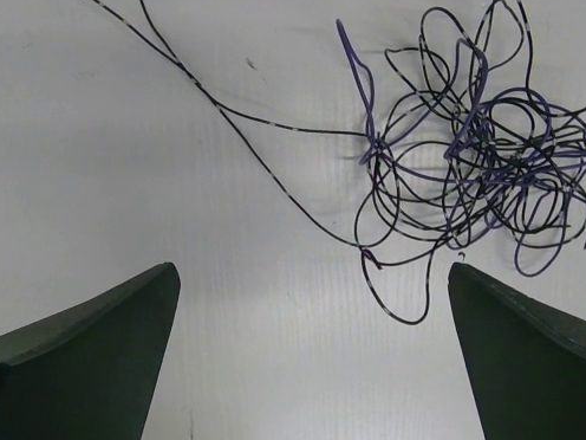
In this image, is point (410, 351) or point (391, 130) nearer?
point (391, 130)

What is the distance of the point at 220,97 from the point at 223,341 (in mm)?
144

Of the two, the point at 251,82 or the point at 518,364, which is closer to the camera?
the point at 518,364

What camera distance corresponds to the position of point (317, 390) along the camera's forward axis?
292 millimetres

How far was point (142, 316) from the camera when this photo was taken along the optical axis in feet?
0.391

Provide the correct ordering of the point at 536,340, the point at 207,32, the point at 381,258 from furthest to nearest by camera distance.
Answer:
the point at 381,258 > the point at 207,32 > the point at 536,340

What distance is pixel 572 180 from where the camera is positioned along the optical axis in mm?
273

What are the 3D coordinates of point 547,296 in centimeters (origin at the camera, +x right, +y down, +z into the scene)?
(16.4, 4.9, 28.7)

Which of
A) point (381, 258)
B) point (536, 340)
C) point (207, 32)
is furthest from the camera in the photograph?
point (381, 258)

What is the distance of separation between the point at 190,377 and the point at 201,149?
14.0 cm

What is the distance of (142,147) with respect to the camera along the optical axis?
0.841ft

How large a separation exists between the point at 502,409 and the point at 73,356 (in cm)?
9.3

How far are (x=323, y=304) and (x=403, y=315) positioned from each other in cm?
5.2

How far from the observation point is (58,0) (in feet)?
0.787

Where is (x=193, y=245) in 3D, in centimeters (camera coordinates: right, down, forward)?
(-5.9, 1.5, 26.8)

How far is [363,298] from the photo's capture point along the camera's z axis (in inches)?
11.05

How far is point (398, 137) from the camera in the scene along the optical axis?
0.263m

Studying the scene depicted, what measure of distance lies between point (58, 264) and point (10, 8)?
0.451 feet

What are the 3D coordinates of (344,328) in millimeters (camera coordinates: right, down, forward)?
(31, 67, 284)

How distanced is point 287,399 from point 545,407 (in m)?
0.229

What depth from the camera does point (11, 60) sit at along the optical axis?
244 mm

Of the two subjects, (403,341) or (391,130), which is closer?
(391,130)

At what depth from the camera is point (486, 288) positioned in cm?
11.5
